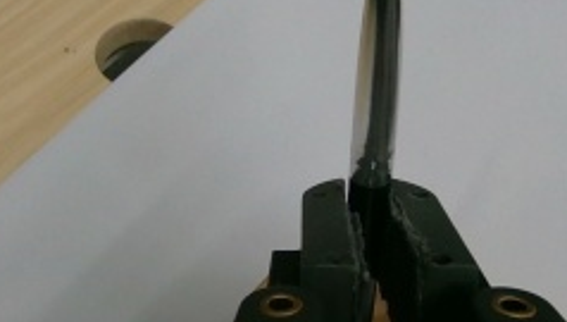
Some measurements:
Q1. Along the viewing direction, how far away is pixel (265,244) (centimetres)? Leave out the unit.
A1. 22.3

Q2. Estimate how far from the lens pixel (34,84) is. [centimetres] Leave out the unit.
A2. 27.3

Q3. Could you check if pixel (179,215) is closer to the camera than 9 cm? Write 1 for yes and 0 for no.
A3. 0

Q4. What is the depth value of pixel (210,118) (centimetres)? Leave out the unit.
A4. 25.1

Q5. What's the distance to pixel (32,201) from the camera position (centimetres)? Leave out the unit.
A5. 22.0

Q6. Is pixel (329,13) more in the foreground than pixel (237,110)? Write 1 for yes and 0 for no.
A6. 0

